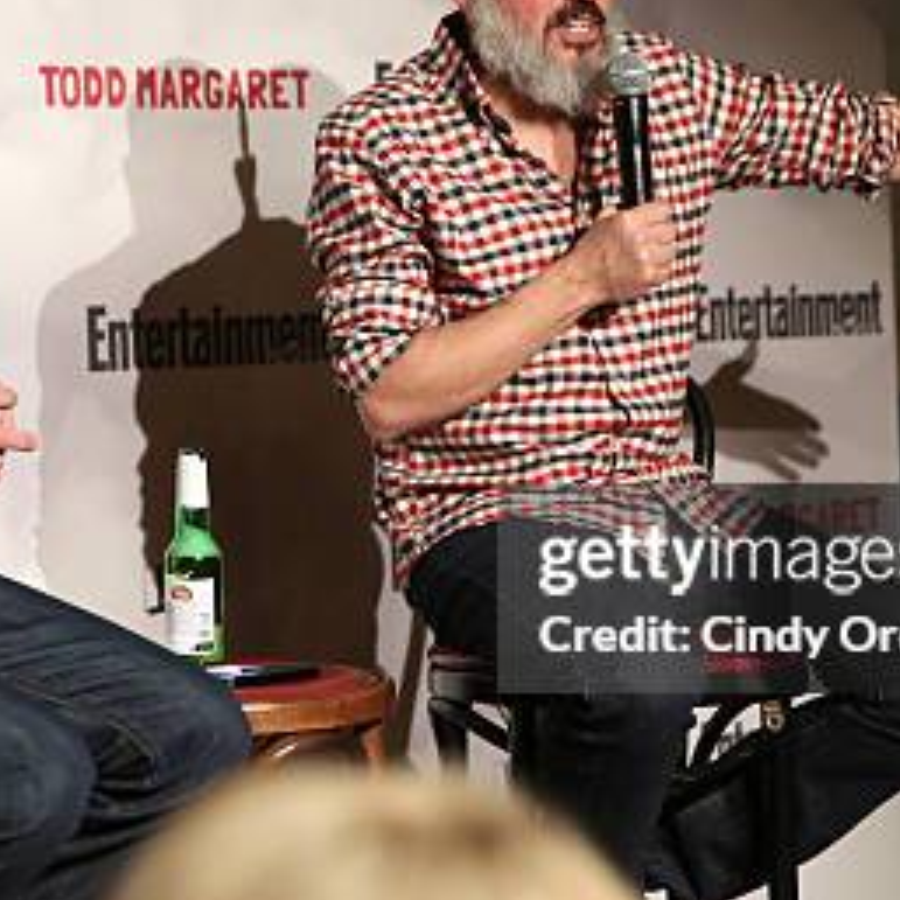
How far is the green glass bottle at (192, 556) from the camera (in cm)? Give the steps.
Opposite edges: (191, 449), (195, 661)
Physical span ≈ 26.3 cm
Apparent span = √((195 - 191)² + (661 - 449)²) = 212 px
Focal length ≈ 2830 px
Depth = focal length · physical span / apparent span = 2830 · 26.3 / 212 = 351.1 cm
